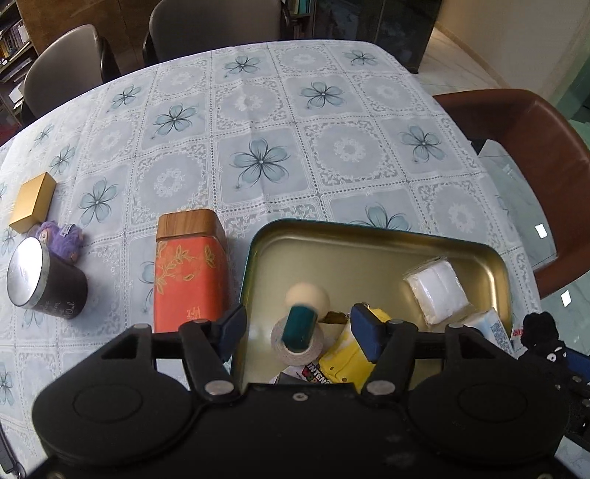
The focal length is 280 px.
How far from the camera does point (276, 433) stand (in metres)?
0.047

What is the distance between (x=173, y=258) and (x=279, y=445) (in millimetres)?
211

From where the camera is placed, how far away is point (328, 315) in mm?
266

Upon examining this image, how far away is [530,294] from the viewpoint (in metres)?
0.283

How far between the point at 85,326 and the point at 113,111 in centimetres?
40.0

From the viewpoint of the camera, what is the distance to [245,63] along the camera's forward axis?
44.7cm

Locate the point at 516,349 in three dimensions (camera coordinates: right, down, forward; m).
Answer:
(0.280, 0.139, 0.257)

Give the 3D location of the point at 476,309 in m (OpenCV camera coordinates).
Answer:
(0.210, 0.079, 0.276)

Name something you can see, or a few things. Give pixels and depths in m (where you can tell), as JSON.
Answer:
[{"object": "purple plush", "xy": [61, 240]}, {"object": "white tissue pack", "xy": [438, 290], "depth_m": 0.259}, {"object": "dark candle jar", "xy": [44, 279]}, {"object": "gold metal tray", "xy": [375, 243], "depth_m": 0.295}, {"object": "wooden lid", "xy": [187, 225], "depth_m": 0.237}, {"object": "teal handle", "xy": [301, 324]}]

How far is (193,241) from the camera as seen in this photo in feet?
0.756

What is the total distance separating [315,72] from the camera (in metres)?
0.438

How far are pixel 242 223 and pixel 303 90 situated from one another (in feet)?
0.873

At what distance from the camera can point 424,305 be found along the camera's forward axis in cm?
26.4

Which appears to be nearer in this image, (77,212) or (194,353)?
(194,353)

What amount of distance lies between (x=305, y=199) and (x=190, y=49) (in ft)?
3.055

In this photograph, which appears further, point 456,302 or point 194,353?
point 456,302

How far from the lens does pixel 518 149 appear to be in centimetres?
60.0

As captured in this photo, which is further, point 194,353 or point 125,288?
point 125,288
